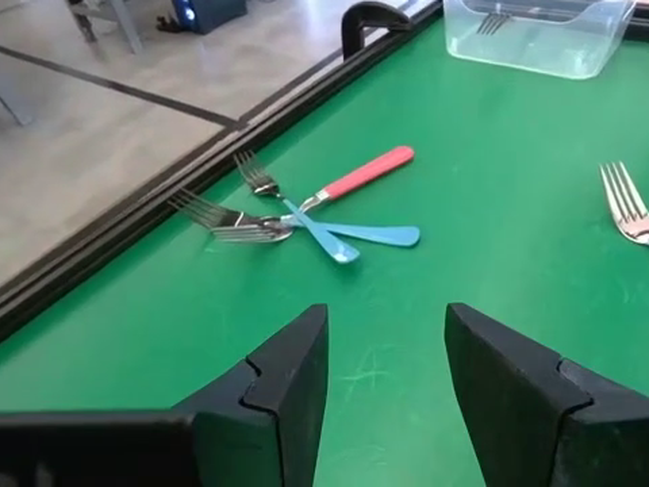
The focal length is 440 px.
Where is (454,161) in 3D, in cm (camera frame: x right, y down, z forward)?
(11.8, -7.4, 39.1)

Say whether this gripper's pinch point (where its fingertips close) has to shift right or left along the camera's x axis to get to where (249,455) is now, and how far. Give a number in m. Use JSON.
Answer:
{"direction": "left", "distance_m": 0.024}

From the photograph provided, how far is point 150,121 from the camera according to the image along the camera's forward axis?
7.967 ft

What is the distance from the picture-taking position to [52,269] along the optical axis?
34.7 centimetres

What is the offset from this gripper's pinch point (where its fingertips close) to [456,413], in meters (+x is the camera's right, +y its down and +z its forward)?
(0.056, 0.073, 0.126)

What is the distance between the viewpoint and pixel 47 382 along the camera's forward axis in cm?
29.1

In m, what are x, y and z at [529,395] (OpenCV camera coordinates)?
(0.031, 0.023, 0.065)

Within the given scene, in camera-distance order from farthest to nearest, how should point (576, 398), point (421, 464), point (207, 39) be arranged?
point (207, 39), point (421, 464), point (576, 398)

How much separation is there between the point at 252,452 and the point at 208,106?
8.508 feet

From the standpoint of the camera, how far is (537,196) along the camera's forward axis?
1.129 feet

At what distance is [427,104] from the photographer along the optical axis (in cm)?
46.8

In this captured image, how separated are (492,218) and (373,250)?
3.82 inches

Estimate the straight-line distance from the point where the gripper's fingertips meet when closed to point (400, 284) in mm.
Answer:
198

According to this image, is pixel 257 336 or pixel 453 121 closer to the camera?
pixel 257 336

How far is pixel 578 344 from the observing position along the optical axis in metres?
0.251

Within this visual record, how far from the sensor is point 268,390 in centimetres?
6.4

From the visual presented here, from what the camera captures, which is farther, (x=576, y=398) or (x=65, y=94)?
(x=65, y=94)

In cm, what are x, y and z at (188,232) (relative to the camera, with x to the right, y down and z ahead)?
(-11.4, -1.0, 37.7)

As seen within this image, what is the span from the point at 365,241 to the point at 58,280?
0.235 metres

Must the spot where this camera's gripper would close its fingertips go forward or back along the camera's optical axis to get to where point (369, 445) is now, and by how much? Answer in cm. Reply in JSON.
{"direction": "forward", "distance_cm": 12.1}

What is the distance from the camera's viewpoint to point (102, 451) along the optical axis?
3.6 cm

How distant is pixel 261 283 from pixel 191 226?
0.323ft

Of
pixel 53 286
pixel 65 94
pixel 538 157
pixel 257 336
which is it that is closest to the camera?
pixel 257 336

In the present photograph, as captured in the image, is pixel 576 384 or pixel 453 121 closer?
pixel 576 384

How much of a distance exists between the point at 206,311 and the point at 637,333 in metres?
0.278

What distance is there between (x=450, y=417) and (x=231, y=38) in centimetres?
335.1

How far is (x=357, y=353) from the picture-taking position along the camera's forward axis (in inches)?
10.64
